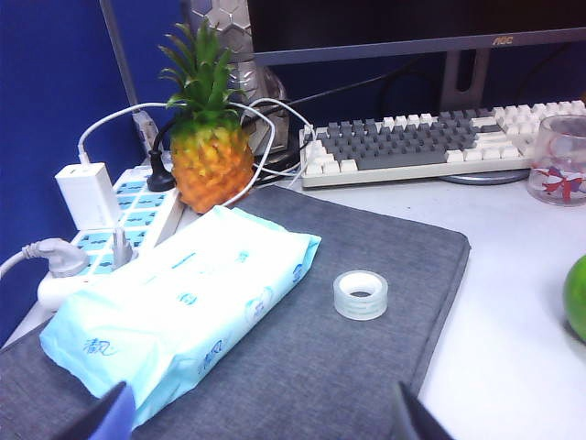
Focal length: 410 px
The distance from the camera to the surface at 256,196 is 51 centimetres.
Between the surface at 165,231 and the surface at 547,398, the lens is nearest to the surface at 547,398.
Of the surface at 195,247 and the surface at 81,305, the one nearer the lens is the surface at 81,305.
